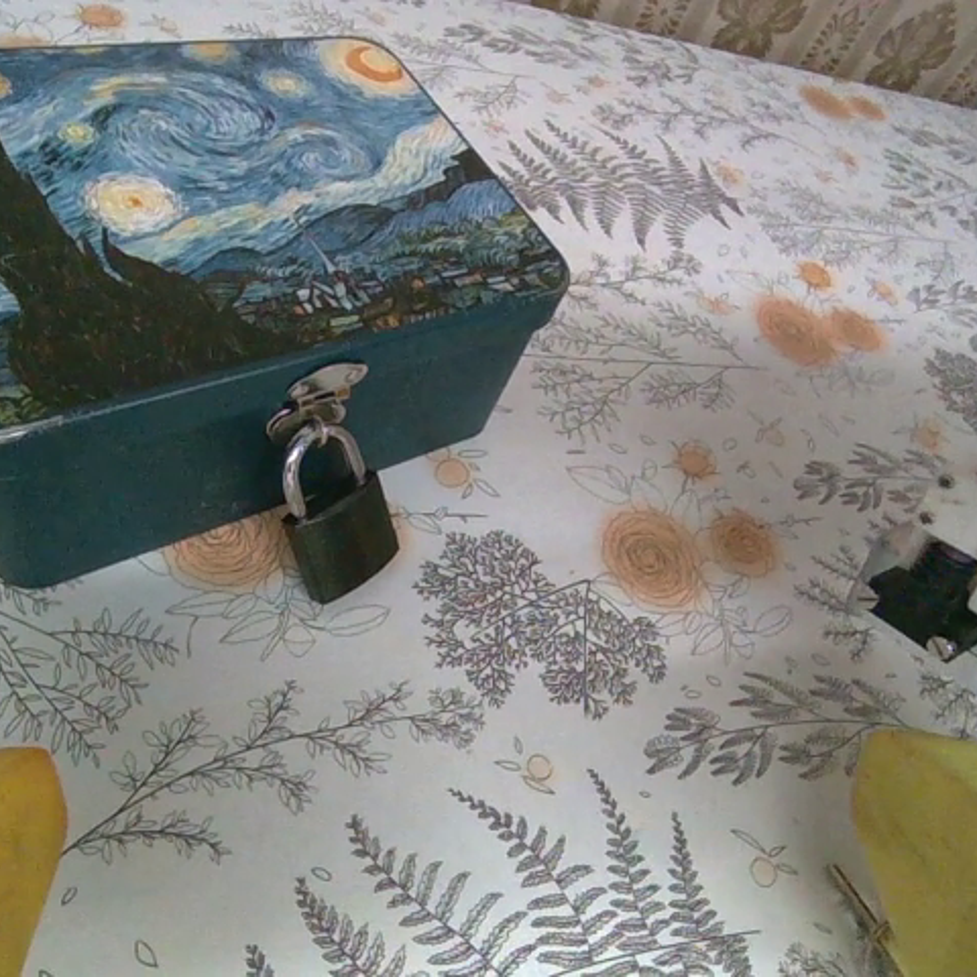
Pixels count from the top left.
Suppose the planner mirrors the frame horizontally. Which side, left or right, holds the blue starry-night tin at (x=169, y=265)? right
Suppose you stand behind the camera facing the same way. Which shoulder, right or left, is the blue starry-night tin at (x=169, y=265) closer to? left
